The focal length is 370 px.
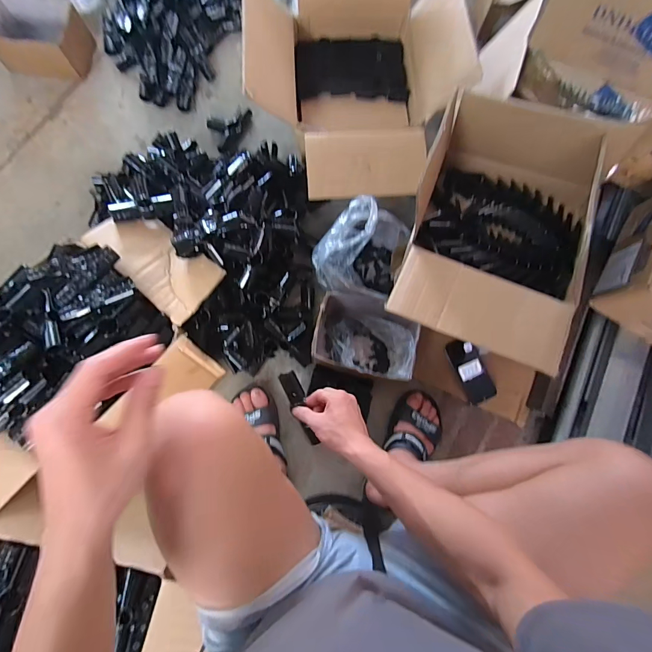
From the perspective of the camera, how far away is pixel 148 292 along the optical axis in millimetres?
687

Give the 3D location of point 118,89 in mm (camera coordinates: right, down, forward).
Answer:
(-534, -609, 940)

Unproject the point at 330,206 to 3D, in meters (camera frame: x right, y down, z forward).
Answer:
(0.011, -0.295, 0.902)

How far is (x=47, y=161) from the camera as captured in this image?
0.896m

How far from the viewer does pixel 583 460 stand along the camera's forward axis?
1.397 ft

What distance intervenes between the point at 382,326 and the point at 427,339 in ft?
0.391

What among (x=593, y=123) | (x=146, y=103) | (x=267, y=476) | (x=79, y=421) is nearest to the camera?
(x=79, y=421)

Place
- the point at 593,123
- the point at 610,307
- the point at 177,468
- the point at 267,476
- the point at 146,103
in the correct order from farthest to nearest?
the point at 146,103, the point at 610,307, the point at 593,123, the point at 267,476, the point at 177,468

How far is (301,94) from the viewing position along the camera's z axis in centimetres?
94.7

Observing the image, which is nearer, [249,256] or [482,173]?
[249,256]

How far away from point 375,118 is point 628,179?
633 mm

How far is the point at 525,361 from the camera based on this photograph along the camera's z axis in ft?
2.051

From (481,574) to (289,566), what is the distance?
0.713ft

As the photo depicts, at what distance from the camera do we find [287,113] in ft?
2.577

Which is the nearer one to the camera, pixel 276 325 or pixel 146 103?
pixel 276 325

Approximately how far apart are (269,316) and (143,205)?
0.331 meters

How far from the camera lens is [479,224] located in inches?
29.04

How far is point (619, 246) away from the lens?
817mm

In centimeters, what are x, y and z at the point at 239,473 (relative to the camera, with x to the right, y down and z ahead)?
(-8.8, 14.9, 37.0)

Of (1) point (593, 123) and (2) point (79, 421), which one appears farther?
(1) point (593, 123)

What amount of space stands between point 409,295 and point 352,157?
358mm

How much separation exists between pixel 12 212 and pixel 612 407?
55.19 inches

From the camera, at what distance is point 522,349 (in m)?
0.626
